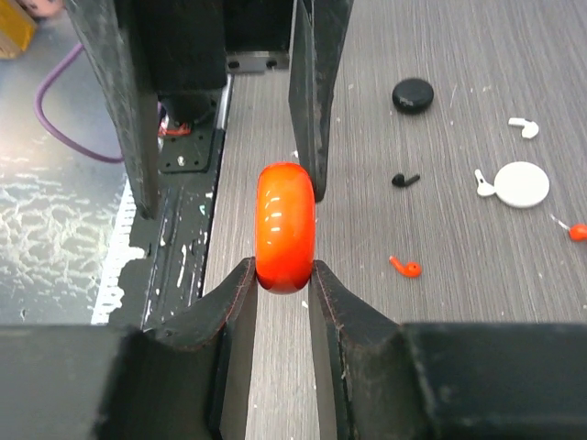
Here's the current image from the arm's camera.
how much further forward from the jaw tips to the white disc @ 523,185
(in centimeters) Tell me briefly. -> 18.2cm more.
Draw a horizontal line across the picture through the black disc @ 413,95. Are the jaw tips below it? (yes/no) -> Yes.
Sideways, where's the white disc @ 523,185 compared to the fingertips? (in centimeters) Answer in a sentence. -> I'd say 24.1cm right.
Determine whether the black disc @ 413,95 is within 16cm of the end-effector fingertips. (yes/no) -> no
